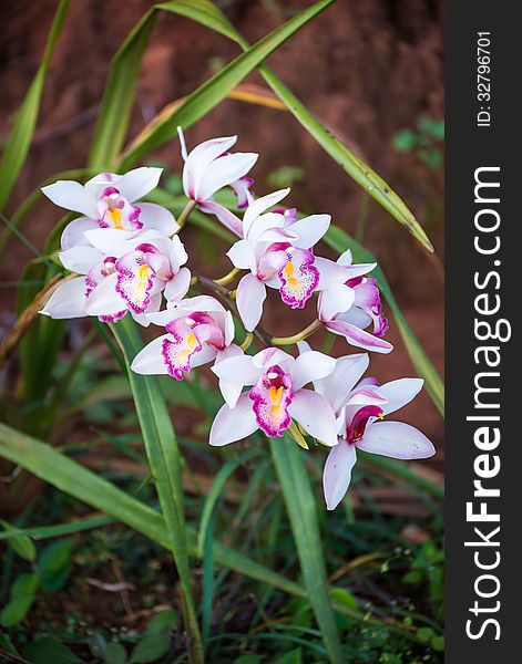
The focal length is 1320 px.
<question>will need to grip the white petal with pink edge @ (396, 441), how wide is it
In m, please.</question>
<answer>Somewhere near 0.018m.</answer>
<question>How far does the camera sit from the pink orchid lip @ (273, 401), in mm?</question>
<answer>Somewhere near 606mm.</answer>
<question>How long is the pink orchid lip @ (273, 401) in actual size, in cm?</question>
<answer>It comes to about 3.3cm.</answer>
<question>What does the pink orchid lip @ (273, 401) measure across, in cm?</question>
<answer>Something like 1.9cm.</answer>
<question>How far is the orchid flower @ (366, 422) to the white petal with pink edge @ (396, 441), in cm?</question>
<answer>Just about 2.2cm.</answer>
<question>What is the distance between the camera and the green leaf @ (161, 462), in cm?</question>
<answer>That's 67.8cm.</answer>
